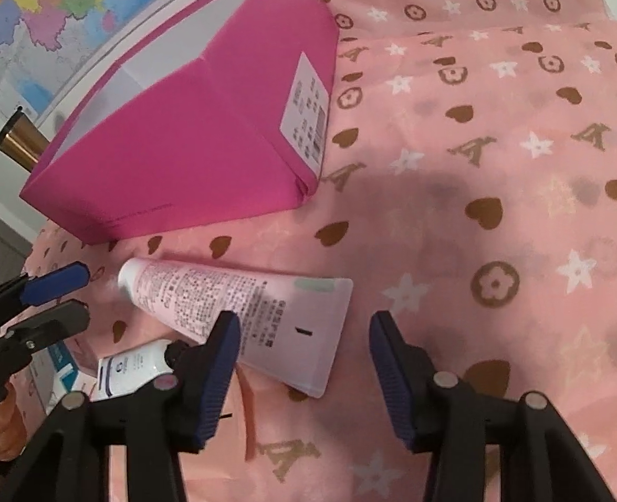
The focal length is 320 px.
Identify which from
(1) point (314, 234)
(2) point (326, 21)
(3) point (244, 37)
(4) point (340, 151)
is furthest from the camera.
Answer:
(2) point (326, 21)

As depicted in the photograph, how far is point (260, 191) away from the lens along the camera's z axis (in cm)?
17.7

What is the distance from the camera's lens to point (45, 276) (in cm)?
16.8

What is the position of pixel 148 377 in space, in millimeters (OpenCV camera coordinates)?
(-85, 68, 148)

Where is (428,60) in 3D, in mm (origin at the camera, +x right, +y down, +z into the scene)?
(97, -151, 213)

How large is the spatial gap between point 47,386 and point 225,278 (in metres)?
0.208

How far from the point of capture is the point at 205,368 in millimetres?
83

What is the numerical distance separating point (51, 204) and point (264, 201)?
21.9 cm

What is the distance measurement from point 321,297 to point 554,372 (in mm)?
101

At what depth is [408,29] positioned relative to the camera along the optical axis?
0.840 ft

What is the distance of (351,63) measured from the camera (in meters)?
0.247

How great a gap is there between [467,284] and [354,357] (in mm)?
55

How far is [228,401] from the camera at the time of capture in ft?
0.443

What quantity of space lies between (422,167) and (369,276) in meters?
0.067

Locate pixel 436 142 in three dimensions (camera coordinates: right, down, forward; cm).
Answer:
(7.2, -6.0, 16.5)

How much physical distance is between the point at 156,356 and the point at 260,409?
0.063 m

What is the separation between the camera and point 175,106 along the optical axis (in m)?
0.126

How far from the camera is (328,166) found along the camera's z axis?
19.5 cm

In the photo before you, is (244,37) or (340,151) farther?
(340,151)

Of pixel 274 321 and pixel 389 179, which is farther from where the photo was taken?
pixel 389 179

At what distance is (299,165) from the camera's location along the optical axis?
16.8cm

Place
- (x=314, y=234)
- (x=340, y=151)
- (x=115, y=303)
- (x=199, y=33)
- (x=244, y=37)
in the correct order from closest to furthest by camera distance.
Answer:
1. (x=244, y=37)
2. (x=314, y=234)
3. (x=340, y=151)
4. (x=115, y=303)
5. (x=199, y=33)

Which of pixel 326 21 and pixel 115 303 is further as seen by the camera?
pixel 326 21
